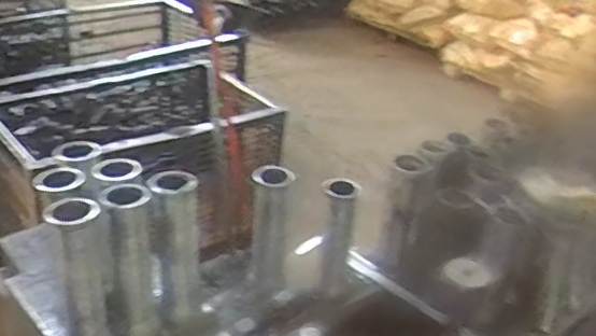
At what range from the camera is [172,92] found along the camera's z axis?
2.396 metres

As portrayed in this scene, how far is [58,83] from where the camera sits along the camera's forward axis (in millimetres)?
2495

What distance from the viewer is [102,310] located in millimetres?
725

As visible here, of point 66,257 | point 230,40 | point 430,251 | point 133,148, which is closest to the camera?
point 66,257

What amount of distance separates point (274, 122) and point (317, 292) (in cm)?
119.4

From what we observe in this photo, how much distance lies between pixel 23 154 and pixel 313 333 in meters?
1.113

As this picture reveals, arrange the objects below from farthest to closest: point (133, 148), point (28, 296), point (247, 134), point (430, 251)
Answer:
point (247, 134), point (133, 148), point (430, 251), point (28, 296)

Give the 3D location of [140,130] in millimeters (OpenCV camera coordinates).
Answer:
(-610, -144, 2469)

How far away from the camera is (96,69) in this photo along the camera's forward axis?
251.5cm

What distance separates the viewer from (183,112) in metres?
2.453

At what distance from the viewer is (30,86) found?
242.6 centimetres

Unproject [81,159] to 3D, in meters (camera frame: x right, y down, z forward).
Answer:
(-0.263, -0.010, 0.774)

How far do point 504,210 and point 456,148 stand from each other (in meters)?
0.146

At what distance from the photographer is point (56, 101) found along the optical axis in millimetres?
2365

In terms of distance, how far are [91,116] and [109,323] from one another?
1.837 m

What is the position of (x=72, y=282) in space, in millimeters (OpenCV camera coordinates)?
(-245, 124, 693)

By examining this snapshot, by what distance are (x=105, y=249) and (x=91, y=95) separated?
5.854 feet

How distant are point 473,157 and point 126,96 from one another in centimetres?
165.3

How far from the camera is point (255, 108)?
2145mm

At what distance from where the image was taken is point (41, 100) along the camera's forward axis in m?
2.386

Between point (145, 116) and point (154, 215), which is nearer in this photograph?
point (154, 215)

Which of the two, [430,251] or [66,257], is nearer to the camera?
[66,257]

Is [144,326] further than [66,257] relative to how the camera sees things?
Yes
